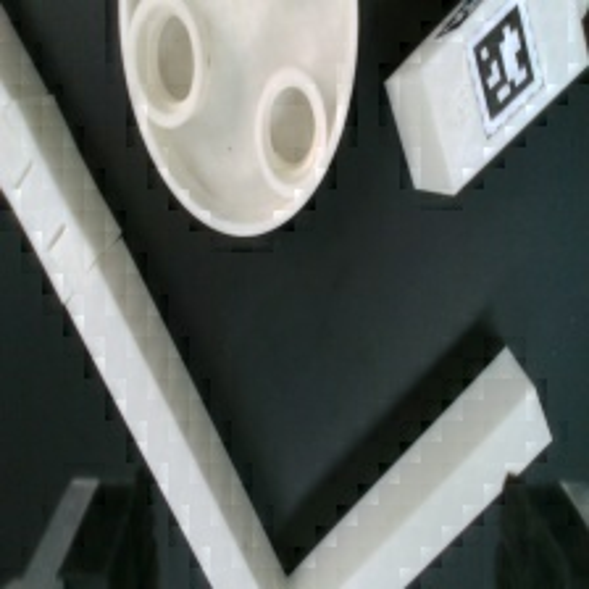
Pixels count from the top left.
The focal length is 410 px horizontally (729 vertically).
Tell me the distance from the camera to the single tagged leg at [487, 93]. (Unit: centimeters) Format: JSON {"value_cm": 17.8}
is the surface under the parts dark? yes, it is
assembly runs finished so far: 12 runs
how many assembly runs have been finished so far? 12 runs have been finished so far.
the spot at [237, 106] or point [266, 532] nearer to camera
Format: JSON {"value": "spot at [237, 106]"}
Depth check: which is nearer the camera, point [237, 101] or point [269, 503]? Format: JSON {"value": "point [237, 101]"}
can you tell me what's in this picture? a dark surface holds a rounded white piece with two ring-shaped sockets, a white block with a black-and-white tag, and long white bars meeting in a v shape, with blurry gripper fingers at the bottom corners.
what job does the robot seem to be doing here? maybe assembling white plastic parts
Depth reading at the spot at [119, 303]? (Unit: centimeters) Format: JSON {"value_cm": 19.9}
